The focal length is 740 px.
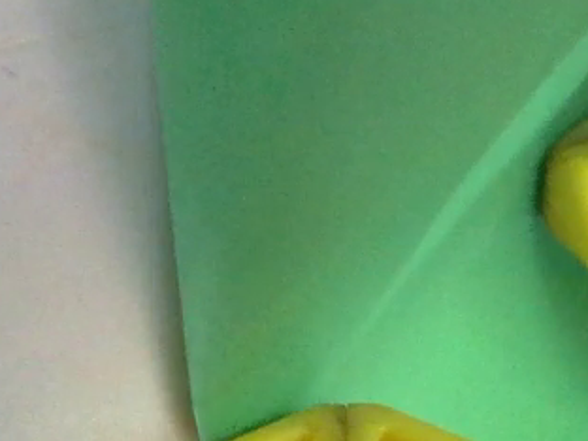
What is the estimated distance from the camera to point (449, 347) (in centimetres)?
11.3

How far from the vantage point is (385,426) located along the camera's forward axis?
0.084 meters

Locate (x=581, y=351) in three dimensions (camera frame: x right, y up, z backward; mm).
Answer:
(53, -24, -136)

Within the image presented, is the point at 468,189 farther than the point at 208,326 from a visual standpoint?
Yes

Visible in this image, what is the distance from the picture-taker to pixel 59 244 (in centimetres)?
7.2

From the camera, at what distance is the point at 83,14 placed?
67 mm

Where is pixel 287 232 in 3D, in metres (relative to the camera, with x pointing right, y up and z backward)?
(-0.001, -0.001, -0.086)

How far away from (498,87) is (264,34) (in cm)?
4.4

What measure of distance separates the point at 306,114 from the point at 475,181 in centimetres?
3.5

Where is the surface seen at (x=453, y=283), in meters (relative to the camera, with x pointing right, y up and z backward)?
(0.024, -0.009, -0.111)

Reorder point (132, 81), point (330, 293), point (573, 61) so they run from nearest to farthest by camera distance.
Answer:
point (132, 81)
point (330, 293)
point (573, 61)

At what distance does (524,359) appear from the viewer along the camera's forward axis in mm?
126

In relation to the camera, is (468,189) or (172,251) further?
(468,189)

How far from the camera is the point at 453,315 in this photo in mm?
112

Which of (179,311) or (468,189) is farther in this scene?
(468,189)

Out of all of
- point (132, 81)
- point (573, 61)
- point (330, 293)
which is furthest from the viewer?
point (573, 61)

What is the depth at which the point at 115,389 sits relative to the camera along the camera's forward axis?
0.264ft

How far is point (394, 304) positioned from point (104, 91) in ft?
0.166

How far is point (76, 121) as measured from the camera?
70 mm

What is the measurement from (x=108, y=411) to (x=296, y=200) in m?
0.030

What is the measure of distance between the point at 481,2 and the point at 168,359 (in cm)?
6.1

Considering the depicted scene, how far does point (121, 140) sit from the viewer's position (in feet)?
0.240
